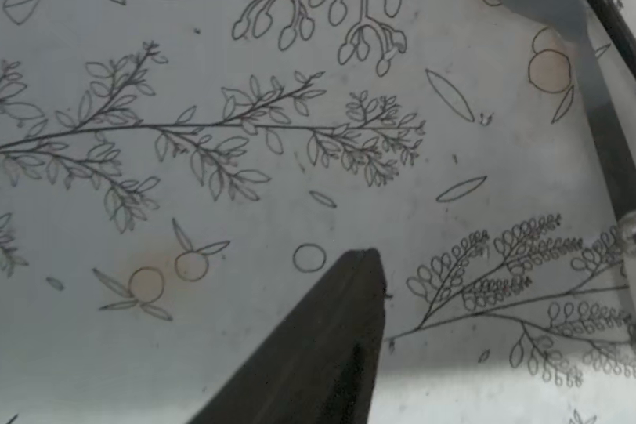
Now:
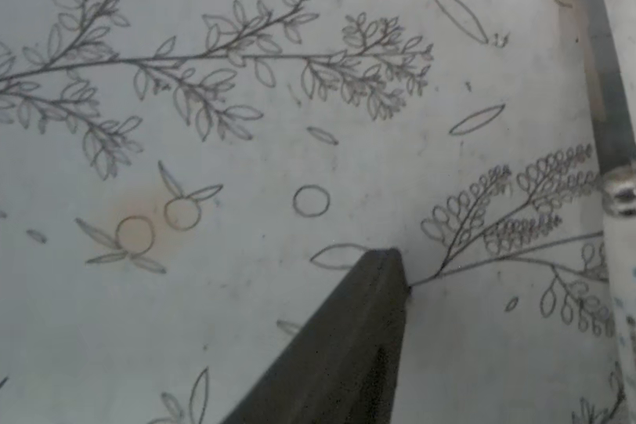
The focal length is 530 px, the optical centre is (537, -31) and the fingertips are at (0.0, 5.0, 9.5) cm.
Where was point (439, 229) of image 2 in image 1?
[423, 286]
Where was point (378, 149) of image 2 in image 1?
[372, 212]
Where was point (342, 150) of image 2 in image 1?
[340, 212]
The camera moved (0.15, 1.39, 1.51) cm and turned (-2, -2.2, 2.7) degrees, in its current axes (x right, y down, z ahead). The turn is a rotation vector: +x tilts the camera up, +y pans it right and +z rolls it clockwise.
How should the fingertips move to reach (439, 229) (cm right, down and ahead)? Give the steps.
Match in image 1: (423, 286)
Lens distortion: small, but non-square pixels can throw off triangulation
Depth by eye ≈ 9.8 cm
Right of the camera ≈ -1.8 cm
Down from the camera ≈ 4.5 cm
From the fingertips = (right, down, depth) - fingertips = (-1.8, 4.5, 9.8) - (0.0, 5.0, 9.5) = (-1.8, -0.5, 0.3) cm
Is that point where the fingertips would close? maybe
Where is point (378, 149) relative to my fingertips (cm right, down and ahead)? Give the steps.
Match in image 1: (372, 212)
Lens distortion: small, but non-square pixels can throw off triangulation
Depth by eye ≈ 9.8 cm
Right of the camera ≈ -2.9 cm
Down from the camera ≈ 3.1 cm
From the fingertips = (right, down, depth) - fingertips = (-2.9, 3.1, 9.8) - (0.0, 5.0, 9.5) = (-2.9, -1.9, 0.3) cm
Is that point where the fingertips would close? maybe
